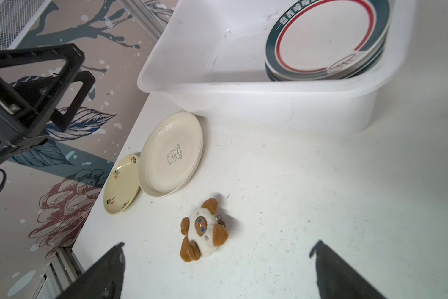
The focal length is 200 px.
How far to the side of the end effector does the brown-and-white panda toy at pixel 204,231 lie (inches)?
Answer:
0.9 inches left
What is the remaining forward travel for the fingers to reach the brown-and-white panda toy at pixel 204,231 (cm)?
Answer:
16.2 centimeters
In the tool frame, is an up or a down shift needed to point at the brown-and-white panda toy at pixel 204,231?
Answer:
down
